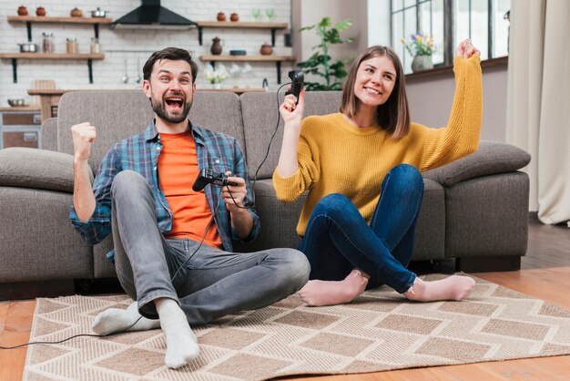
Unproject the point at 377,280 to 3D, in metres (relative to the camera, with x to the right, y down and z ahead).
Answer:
(0.28, 0.27, 2.12)

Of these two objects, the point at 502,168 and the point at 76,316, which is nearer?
the point at 76,316

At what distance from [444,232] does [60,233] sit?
1407 mm

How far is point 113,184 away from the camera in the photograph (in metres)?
1.85

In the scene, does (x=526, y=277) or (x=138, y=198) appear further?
(x=526, y=277)

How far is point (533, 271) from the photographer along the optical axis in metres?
2.72

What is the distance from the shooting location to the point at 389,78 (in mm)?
2166

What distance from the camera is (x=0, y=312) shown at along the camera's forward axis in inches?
86.4

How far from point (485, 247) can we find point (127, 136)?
150 cm

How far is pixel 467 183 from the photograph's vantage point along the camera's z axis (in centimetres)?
267

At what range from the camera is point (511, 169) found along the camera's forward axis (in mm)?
2709

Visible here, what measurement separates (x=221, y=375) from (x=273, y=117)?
1.74 metres

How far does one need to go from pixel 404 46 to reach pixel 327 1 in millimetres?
1240

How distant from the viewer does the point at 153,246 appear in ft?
5.70

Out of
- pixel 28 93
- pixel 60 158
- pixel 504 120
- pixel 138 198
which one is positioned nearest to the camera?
pixel 138 198

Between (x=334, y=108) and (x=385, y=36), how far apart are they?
3.86m

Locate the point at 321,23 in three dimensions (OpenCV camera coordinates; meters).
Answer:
(0.35, -1.59, 6.61)

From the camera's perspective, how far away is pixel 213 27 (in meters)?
7.55

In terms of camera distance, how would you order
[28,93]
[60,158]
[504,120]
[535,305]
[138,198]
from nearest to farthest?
[138,198]
[535,305]
[60,158]
[504,120]
[28,93]

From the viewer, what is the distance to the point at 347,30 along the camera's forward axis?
281 inches

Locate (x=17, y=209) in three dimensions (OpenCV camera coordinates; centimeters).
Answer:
(-88, 6, 228)

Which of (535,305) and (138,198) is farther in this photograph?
(535,305)

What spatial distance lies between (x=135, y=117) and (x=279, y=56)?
15.9 ft
